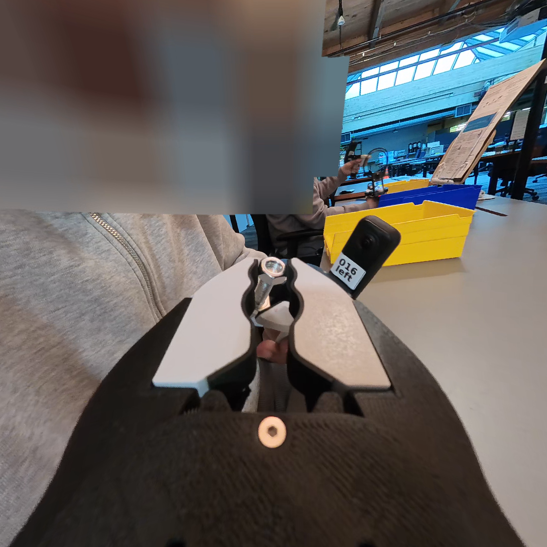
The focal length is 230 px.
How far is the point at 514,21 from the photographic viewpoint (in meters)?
3.927

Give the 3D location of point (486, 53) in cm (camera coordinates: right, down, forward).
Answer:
(454.9, -468.9, 489.5)

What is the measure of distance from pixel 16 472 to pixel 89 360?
0.064m

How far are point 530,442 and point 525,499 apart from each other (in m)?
0.050

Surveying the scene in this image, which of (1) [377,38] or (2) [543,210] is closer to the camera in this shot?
(2) [543,210]

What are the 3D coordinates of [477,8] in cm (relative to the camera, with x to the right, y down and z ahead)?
(351.3, -458.0, 396.1)

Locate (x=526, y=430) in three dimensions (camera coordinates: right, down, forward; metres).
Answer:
(0.216, 0.134, 0.196)

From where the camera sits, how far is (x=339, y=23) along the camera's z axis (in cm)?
386.3

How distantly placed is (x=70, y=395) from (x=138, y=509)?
0.169 metres

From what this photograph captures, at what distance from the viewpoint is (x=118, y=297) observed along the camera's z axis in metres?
0.191

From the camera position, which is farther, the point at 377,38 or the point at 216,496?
the point at 377,38

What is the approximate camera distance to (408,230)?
1.611 ft

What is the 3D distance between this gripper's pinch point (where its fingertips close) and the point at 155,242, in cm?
17.3

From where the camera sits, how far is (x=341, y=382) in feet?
0.213

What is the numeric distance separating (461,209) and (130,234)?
2.029 ft

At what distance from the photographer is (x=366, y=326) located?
8.4 centimetres

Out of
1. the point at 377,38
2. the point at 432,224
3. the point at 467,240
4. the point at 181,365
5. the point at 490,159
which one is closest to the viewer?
the point at 181,365

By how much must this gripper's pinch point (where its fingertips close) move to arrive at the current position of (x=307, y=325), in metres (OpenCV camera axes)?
(0.013, 0.026, -0.062)

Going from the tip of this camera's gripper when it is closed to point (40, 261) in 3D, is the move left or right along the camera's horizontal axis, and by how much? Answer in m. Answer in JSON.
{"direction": "left", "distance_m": 0.152}

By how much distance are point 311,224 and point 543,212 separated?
77.2 cm

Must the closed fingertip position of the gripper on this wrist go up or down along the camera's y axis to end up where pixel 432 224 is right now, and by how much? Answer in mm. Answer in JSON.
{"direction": "up", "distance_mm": 96}

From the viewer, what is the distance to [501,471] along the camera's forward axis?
0.573 ft

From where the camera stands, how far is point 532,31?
157.26 inches

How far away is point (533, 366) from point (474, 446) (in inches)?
5.27

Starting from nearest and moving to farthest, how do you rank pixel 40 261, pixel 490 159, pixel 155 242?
pixel 40 261 → pixel 155 242 → pixel 490 159

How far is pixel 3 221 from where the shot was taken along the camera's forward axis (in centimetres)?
13.7
